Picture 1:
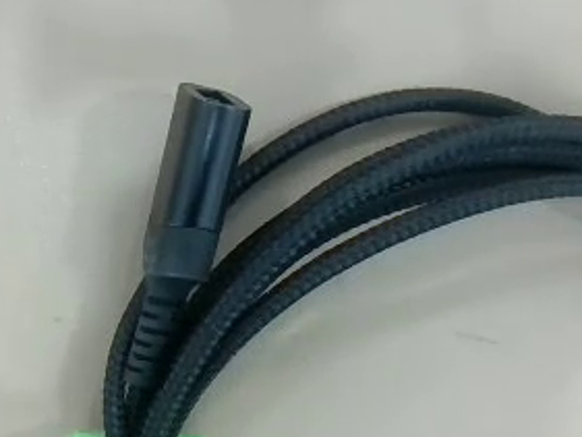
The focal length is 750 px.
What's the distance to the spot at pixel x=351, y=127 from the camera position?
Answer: 14.0 cm.
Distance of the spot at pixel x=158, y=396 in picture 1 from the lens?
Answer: 13.2 cm.
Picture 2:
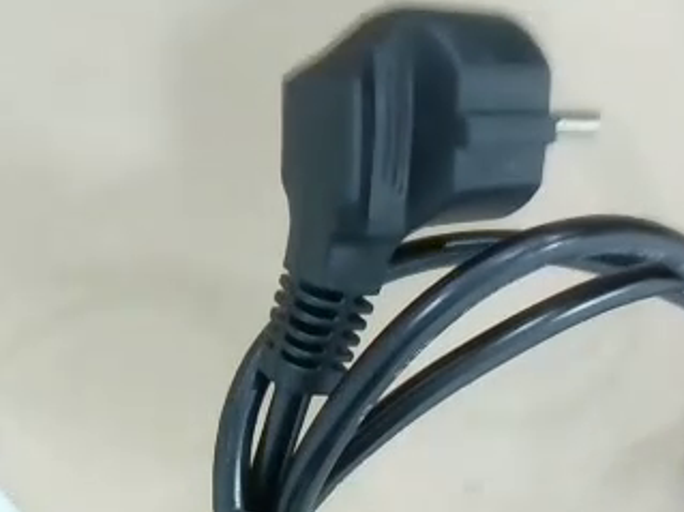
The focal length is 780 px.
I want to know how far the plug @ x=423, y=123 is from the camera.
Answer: 11.1 cm.
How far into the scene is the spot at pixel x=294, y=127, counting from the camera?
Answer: 11.5 cm.
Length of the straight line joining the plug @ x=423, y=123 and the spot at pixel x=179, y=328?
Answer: 21.4 cm.
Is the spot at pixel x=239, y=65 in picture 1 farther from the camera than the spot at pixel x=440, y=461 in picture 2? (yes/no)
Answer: No.
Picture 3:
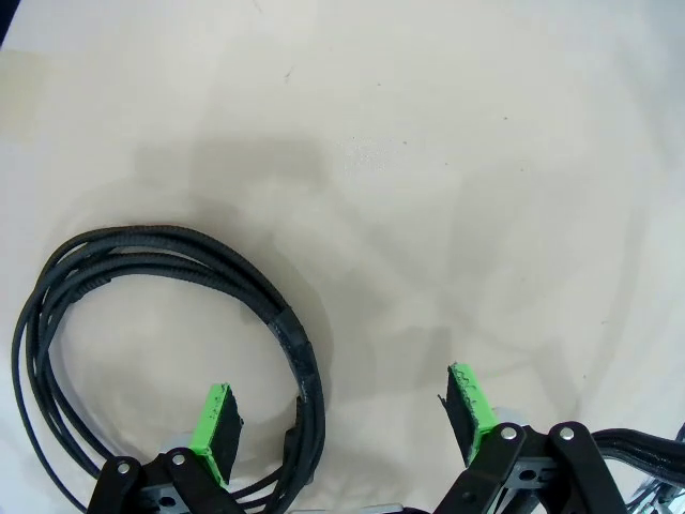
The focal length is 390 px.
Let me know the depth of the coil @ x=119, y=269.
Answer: 14.5 cm.
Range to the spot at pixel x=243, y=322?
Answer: 16.9 cm.
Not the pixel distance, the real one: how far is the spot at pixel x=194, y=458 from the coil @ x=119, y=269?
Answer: 9.3 cm.
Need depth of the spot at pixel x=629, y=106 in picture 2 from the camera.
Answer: 28.4 cm.
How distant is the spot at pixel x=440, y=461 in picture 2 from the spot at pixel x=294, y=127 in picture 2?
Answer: 24.9 cm.
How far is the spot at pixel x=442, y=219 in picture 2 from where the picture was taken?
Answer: 11.7 cm.
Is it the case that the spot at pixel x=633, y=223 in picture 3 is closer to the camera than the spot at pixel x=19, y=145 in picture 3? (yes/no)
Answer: No.
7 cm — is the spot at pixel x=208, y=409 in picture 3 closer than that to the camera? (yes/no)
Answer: No.
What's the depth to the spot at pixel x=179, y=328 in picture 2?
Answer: 30.5 cm.
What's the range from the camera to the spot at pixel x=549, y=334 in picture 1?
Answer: 16.0 cm.
